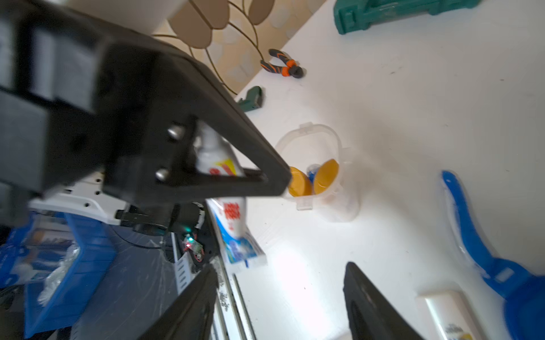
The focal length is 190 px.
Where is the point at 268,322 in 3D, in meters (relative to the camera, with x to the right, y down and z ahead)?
(-0.013, 0.212, 0.277)

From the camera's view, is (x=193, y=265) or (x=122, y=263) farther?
(x=122, y=263)

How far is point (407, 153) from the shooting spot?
274mm

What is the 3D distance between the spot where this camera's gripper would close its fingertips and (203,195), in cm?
5.6

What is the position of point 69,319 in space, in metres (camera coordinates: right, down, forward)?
(-0.529, 0.365, 0.487)

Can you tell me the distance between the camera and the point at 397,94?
0.315 meters

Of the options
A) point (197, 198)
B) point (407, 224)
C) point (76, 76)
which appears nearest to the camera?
point (76, 76)

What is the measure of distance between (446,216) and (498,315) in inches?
3.55

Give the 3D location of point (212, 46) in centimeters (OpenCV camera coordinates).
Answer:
(-17.5, -30.2, 51.2)

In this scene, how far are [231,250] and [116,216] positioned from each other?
295 mm

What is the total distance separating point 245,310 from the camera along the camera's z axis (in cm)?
30.0

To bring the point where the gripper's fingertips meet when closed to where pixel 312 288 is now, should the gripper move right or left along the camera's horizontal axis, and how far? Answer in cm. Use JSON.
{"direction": "right", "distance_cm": 4.9}

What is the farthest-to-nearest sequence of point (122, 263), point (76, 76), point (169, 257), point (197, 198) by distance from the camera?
point (122, 263) → point (169, 257) → point (197, 198) → point (76, 76)

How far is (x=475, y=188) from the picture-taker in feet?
0.734

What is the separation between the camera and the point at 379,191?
27.2 centimetres

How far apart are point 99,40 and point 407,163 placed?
0.320 meters

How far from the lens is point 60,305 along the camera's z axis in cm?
46.3

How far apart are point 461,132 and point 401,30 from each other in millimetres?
226

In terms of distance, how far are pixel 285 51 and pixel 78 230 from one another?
28.29 inches

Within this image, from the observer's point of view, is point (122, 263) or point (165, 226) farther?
point (122, 263)

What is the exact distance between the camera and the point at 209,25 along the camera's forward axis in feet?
1.584

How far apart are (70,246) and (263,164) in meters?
0.741

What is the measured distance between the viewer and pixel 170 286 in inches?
15.42

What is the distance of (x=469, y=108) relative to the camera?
10.15 inches

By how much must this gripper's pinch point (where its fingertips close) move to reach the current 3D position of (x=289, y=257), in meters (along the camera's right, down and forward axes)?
(0.019, 0.083, 0.203)

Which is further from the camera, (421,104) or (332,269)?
(421,104)

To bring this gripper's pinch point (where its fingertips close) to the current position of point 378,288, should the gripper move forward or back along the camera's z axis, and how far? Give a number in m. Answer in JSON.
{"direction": "forward", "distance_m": 0.137}
